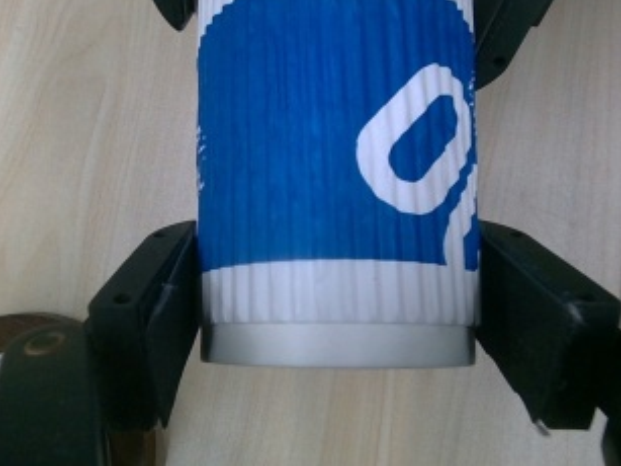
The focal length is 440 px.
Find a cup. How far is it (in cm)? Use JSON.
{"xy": [338, 163], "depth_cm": 6.7}
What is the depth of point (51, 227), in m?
0.192
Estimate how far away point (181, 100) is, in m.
0.197
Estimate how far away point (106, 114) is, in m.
0.198
